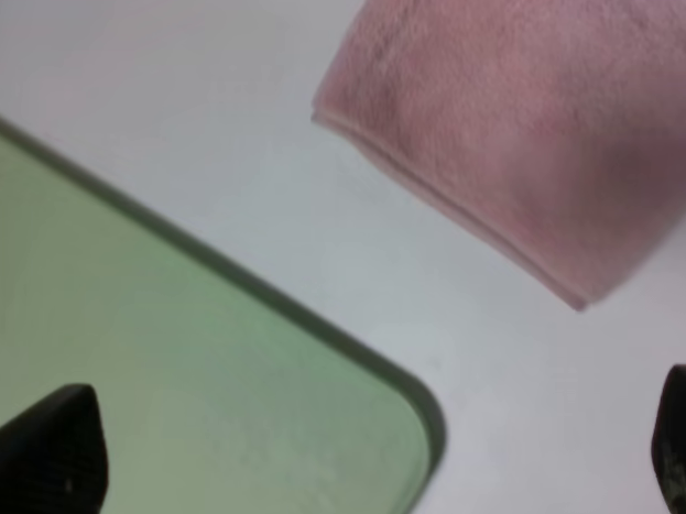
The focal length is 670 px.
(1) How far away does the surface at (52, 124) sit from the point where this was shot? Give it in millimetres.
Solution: About 392 mm from the camera.
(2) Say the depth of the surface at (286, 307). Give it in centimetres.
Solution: That's 34.6 cm.
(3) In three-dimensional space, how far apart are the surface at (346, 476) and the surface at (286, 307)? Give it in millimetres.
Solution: It's about 90 mm.
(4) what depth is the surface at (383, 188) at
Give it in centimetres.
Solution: Maybe 32.1 cm.
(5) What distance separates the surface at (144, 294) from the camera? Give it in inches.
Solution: 14.8 in.
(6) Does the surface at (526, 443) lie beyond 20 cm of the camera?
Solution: yes
